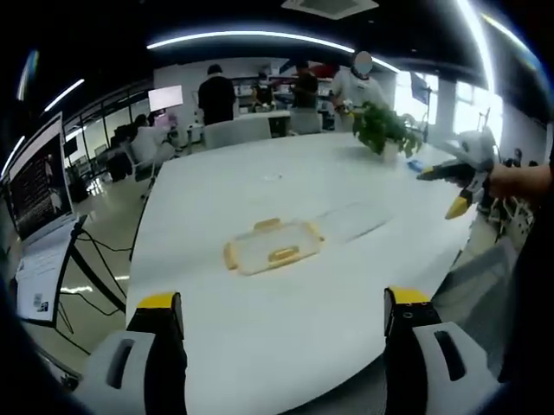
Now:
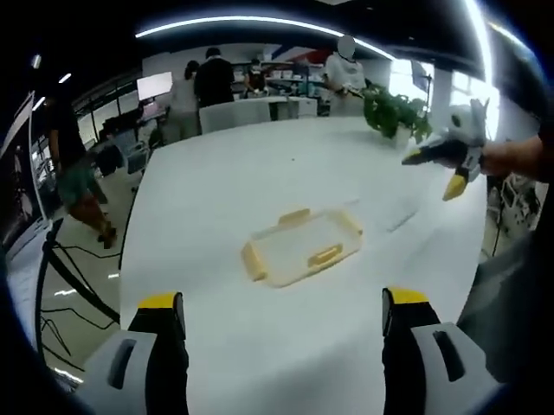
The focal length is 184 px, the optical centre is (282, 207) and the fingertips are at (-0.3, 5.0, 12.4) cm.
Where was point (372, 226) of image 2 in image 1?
[336, 235]
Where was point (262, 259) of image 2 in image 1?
[236, 255]
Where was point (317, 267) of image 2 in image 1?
[276, 262]
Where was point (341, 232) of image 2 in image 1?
[305, 238]
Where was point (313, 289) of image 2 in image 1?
[272, 278]
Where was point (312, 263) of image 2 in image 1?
[272, 258]
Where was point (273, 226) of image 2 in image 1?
[250, 231]
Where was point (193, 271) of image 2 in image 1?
[186, 261]
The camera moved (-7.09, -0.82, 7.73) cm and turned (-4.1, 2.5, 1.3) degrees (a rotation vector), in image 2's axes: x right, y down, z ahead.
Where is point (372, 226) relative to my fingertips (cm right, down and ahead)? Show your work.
In image 1: (336, 235)
Lens distortion: too large to triangulate
Estimated depth ≈ 32.3 cm
Right of the camera ≈ 17.3 cm
Down from the camera ≈ 3.8 cm
From the fingertips = (right, down, depth) - fingertips = (17.3, 3.8, 32.3) - (-0.3, 5.0, 12.4) = (17.6, -1.2, 19.9) cm
Would closing now pinch that exact spot? no
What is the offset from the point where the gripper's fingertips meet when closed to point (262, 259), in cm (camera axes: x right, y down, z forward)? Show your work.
In image 1: (236, 255)
Lens distortion: small
Corrected for the turn = (236, 255) rotated by (4.1, -2.5, -1.3) degrees = (229, 243)
Shift in x = 229 - 262 = -33 px
Pixels from centre = 229 - 282 = -53 px
Depth = (focal length * move right - pixels from centre * move ahead) / shift = (184 * (-7.09) - (-53) * 7.73) / (-33) = (-1304.56 - (-409.69)) / (-33) = -894.87 / (-33) = 27.1 cm
Right of the camera ≈ -3.0 cm
Down from the camera ≈ 7.9 cm
From the fingertips = (right, down, depth) - fingertips = (-3.0, 7.9, 27.1) - (-0.3, 5.0, 12.4) = (-2.7, 2.9, 14.7) cm
Would closing now pinch that exact spot? no
